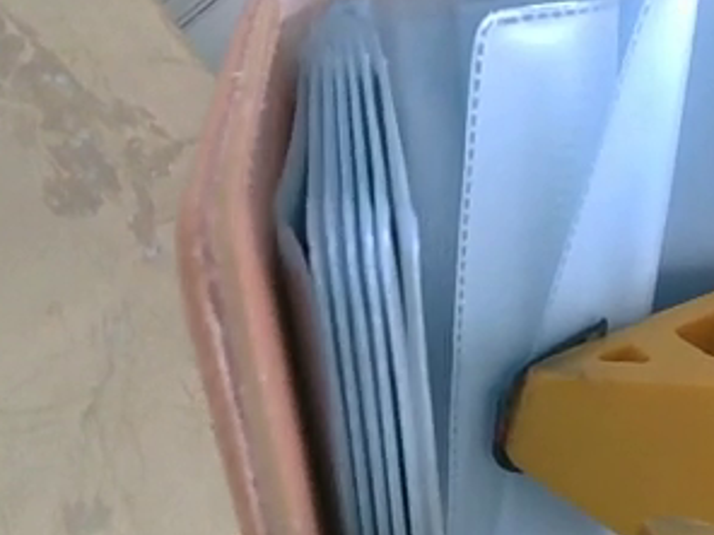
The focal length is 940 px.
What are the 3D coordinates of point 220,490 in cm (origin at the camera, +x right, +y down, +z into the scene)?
(-6.3, 10.4, 45.5)

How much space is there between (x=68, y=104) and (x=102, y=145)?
2.7 cm

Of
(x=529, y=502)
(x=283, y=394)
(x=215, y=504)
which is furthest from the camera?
(x=215, y=504)

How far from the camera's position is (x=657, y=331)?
124 mm

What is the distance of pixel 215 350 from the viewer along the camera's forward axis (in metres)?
0.067

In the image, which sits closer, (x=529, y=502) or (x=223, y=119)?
(x=223, y=119)

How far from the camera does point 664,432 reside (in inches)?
4.64

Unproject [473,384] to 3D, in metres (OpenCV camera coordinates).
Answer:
(0.015, 0.014, 0.116)

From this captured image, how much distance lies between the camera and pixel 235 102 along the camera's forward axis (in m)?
0.074

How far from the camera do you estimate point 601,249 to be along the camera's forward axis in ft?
0.398

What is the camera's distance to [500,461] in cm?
12.4

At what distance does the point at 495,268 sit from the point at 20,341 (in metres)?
0.335

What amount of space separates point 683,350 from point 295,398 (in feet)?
0.224

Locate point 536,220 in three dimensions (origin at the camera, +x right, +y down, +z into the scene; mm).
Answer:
(21, -6, 109)

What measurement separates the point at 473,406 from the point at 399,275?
0.050 meters

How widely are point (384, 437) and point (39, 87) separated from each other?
46.6 centimetres

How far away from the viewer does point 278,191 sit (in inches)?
2.89

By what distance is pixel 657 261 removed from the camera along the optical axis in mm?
132

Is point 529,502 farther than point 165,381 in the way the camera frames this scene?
No

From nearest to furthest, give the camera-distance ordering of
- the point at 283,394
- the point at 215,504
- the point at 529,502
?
the point at 283,394, the point at 529,502, the point at 215,504

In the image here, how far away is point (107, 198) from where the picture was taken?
0.496 metres

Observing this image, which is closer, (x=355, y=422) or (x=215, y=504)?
(x=355, y=422)

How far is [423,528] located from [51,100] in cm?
46.7
